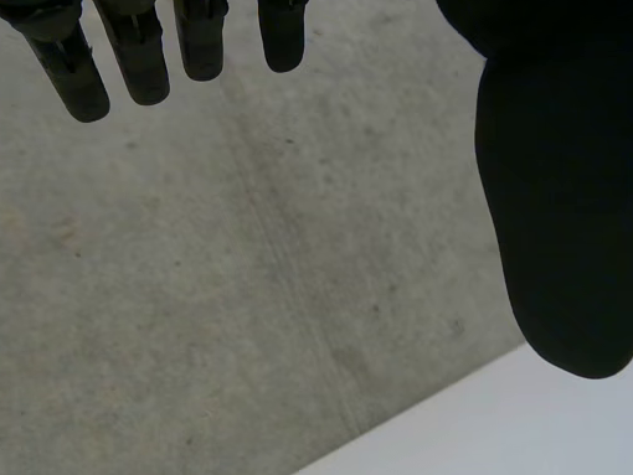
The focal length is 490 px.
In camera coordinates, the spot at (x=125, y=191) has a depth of 63 cm.
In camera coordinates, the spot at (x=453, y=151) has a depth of 80 cm.
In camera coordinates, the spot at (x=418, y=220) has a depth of 76 cm.
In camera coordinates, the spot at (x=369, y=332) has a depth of 70 cm.
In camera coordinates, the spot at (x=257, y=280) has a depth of 66 cm.
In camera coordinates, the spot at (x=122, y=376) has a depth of 59 cm.
